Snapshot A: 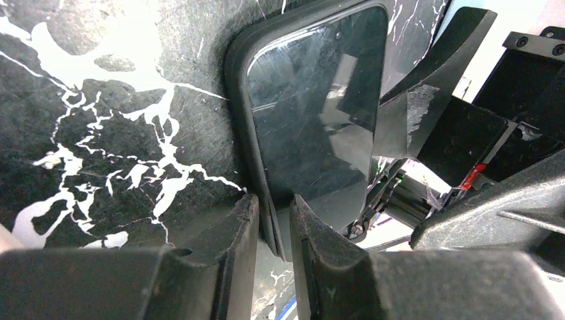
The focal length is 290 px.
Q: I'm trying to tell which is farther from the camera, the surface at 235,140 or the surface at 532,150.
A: surface at 532,150
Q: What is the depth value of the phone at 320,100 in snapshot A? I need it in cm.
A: 11.8
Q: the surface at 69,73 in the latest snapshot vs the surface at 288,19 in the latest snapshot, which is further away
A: surface at 288,19 in the latest snapshot
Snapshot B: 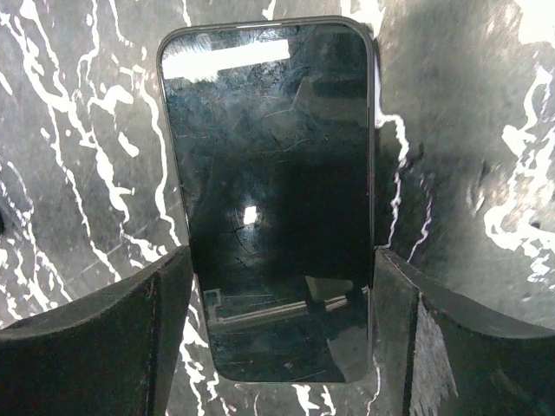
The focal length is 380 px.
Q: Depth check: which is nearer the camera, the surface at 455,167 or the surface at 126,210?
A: surface at 455,167
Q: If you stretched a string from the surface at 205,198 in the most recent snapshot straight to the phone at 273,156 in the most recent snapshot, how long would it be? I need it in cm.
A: 3.0
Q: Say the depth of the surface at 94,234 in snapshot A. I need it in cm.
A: 9.0
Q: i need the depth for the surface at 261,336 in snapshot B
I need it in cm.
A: 15.6
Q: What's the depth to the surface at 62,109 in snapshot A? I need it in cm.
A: 6.8
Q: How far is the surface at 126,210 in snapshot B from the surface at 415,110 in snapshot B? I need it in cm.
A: 14.0
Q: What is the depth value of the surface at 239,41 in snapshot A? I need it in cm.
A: 9.3
